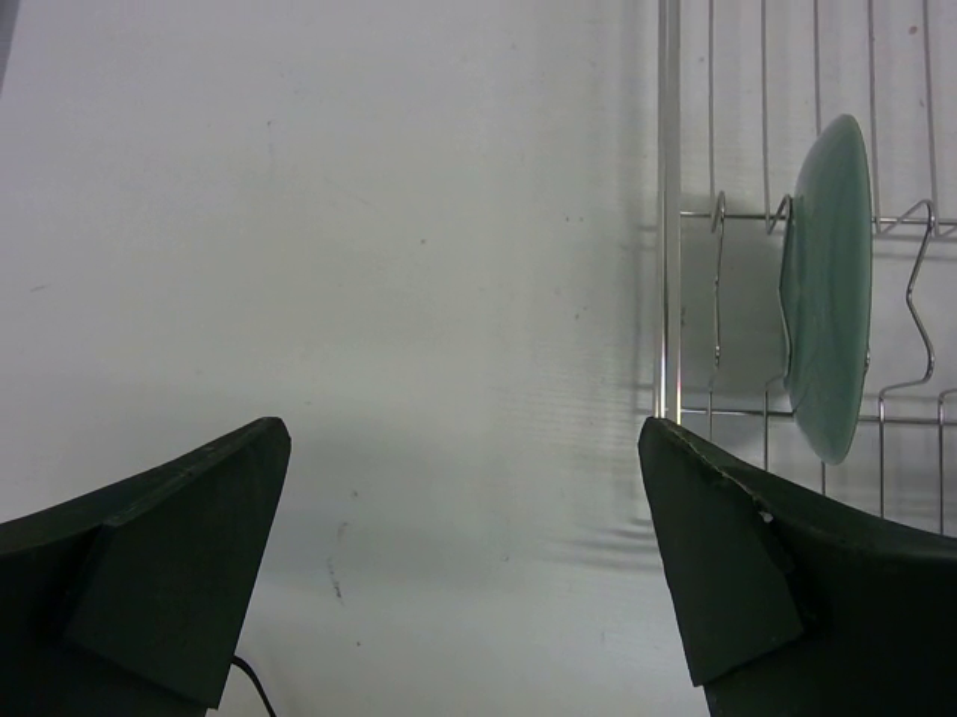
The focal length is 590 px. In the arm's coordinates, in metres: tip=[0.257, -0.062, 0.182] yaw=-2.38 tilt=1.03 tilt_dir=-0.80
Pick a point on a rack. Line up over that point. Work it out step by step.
Rack: pixel (918, 224)
Going straight down, the gripper lands at: (484, 441)
Error right in the picture ≈ 0.253 m
Error up in the picture ≈ 0.121 m
Picture right, in the arm's axes = (cos(yaw), sin(yaw)) = (cos(-2.38), sin(-2.38)) = (-0.724, -0.690)
Picture up, in the arm's axes = (-sin(yaw), cos(yaw)) = (0.690, -0.724)
Move = error right × picture right + error up × picture up = 0.253 × (-0.724, -0.690) + 0.121 × (0.690, -0.724) = (-0.100, -0.262) m
Target = tip + move = (0.257, -0.062) + (-0.100, -0.262) = (0.157, -0.324) m
Distance to move = √((-0.100)² + (-0.262)²) = 0.280 m
Lined up already (within 0.02 m)? 0.280 ≥ 0.02, so no
